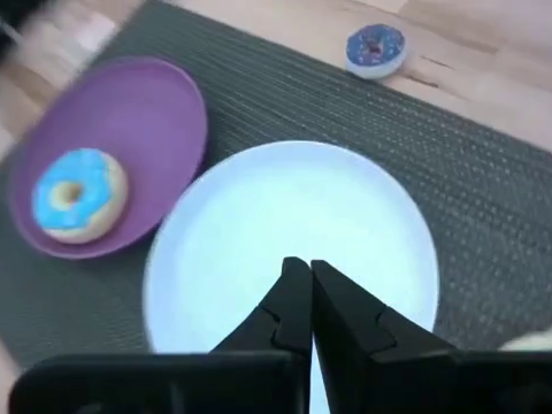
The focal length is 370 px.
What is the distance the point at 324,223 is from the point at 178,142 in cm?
15.4

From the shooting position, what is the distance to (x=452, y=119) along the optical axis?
277 millimetres

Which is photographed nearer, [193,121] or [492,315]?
[492,315]

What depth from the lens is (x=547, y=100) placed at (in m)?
0.262

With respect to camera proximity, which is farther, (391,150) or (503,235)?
(391,150)

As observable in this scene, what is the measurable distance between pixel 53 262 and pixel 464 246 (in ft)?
1.099

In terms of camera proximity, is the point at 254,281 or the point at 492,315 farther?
the point at 254,281

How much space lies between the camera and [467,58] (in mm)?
292

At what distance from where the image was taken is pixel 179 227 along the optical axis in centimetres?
28.7

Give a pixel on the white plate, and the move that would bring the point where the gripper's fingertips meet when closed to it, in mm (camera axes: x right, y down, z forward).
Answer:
(248, 230), offset (-30, -2, 174)

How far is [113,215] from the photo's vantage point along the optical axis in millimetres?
308

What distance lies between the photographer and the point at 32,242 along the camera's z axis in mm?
313

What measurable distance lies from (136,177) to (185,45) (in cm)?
15.7

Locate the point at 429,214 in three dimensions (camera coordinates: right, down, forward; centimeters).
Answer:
(10.5, 0.5, 25.6)

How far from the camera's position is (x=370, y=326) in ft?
0.218

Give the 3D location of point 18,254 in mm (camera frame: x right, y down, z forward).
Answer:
(-242, 45, 349)

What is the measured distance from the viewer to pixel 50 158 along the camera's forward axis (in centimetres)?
37.1

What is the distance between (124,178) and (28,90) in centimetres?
23.6
